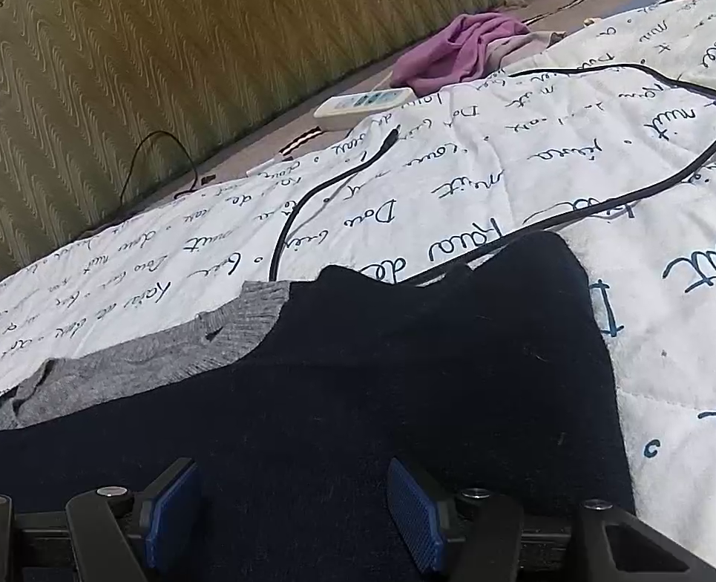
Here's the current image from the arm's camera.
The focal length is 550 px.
### Determine whether point 417,436 or the purple cloth near 459,48 is closer to the camera.
Point 417,436

### Estimate how far the purple cloth near 459,48 lies from the navy sweater near 385,393 in the physical scene. Answer in cm.
Approx. 69.1 cm

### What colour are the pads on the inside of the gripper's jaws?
Dark blue.

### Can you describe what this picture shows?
A two-jawed gripper is over a dark navy garment with grey ribbed trim, lying on a white fabric printed with handwriting, with black cables and a pinkish-purple cloth farther back near a patterned olive-brown surface.

### Is the navy sweater near 385,393 nearer to the point the photo was taken from than the spot near 162,364? Return a boolean.
True

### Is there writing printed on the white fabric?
Yes, the white fabric is covered in cursive-style writing.

